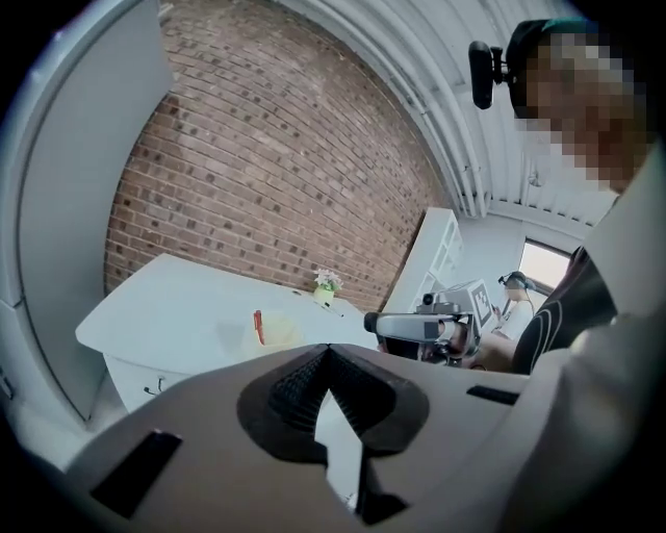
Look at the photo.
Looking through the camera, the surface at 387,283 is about 157.3 centimetres away.
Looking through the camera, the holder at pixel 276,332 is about 34.6 centimetres away.
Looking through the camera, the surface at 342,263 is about 116.2 centimetres away.
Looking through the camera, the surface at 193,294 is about 43.5 centimetres away.
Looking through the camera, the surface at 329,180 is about 89.7 centimetres away.
